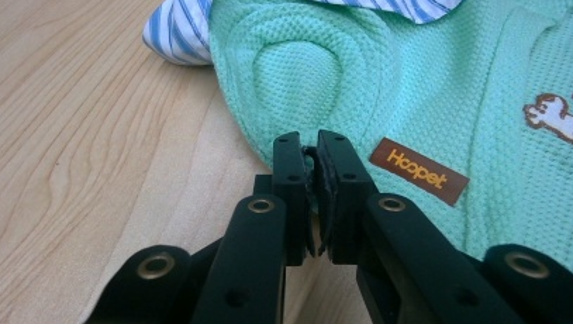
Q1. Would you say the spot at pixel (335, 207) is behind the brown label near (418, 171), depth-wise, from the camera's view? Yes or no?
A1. no

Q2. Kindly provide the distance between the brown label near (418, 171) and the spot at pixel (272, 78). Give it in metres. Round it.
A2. about 0.06 m

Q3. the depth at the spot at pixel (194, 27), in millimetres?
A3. about 119 mm

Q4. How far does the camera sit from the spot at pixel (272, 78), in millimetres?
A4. about 119 mm

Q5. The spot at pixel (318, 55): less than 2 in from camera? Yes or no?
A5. no

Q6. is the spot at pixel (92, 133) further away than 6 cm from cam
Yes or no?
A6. yes

